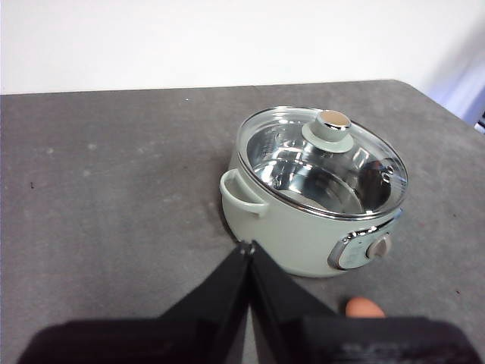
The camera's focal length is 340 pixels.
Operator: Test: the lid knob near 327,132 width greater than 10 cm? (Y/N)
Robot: N.
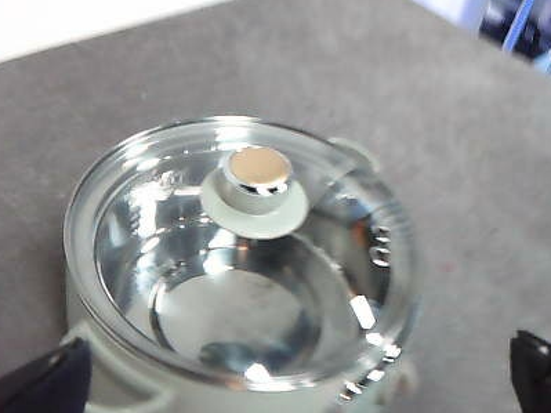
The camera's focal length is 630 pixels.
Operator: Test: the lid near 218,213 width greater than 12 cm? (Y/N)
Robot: Y.
